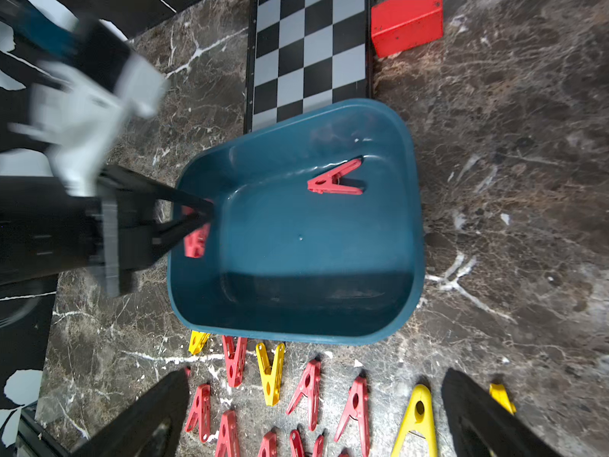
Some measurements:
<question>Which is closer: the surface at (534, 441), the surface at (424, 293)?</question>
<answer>Looking at the surface at (534, 441) and the surface at (424, 293), the camera sits closer to the surface at (534, 441).</answer>
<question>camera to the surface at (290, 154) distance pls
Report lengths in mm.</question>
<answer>The surface at (290, 154) appears at a camera distance of 258 millimeters.</answer>
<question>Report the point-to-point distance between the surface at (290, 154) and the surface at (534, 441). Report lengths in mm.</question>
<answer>The distance from the surface at (290, 154) to the surface at (534, 441) is 241 millimeters.</answer>
